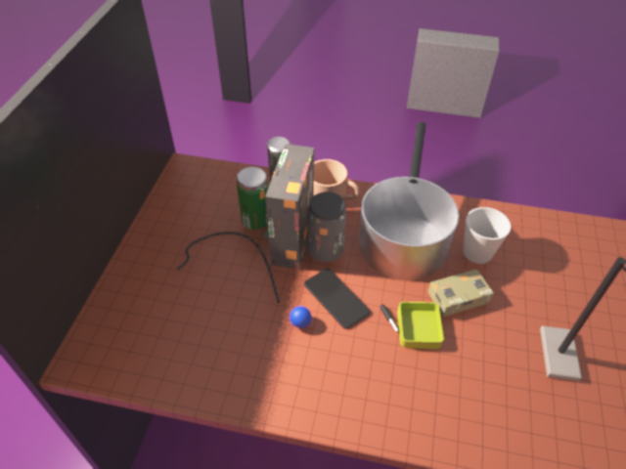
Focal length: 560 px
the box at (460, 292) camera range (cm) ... 112.1
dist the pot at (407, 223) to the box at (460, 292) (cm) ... 23.2
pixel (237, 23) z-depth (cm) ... 233.7
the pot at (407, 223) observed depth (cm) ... 128.7
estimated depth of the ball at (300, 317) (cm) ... 107.3
